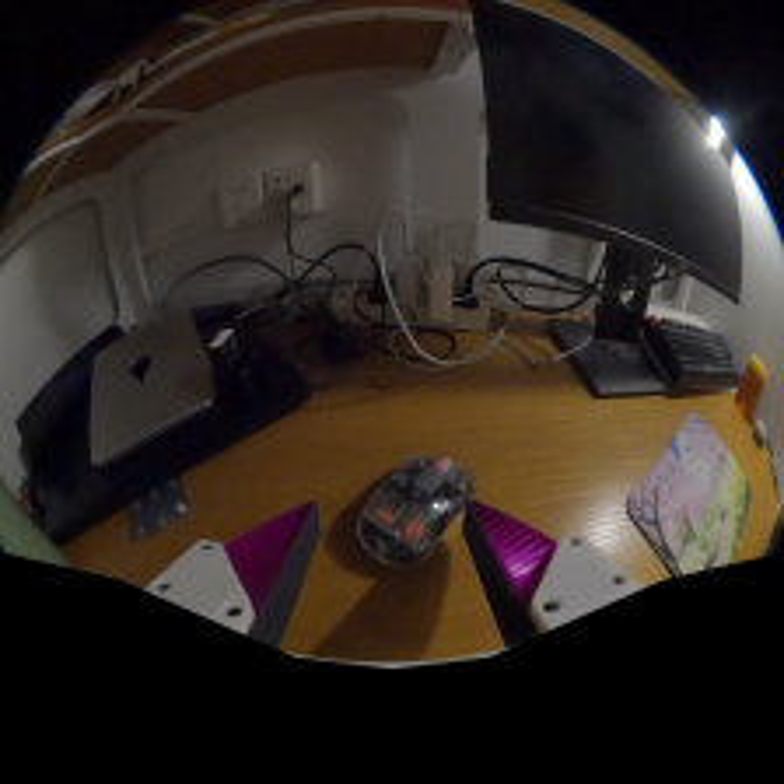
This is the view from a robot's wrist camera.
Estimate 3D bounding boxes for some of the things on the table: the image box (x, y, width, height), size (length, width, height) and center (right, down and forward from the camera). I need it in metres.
1. transparent computer mouse: [357, 455, 119, 112]; [0.083, 0.052, 0.033]; [0.017, 0.083, 0.202] m

